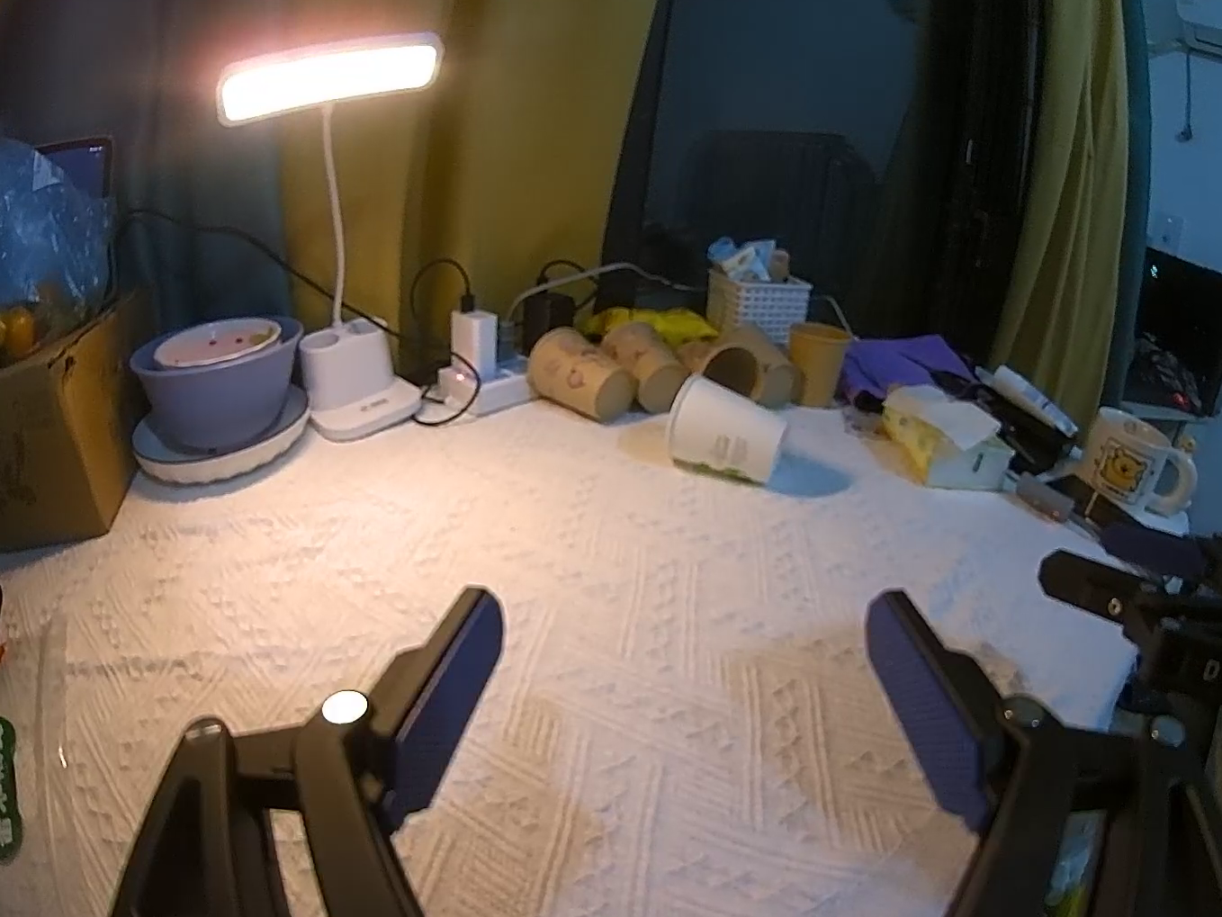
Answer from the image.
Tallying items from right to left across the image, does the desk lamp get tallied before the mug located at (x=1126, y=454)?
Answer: No
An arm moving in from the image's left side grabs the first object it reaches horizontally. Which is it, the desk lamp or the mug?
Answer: The desk lamp
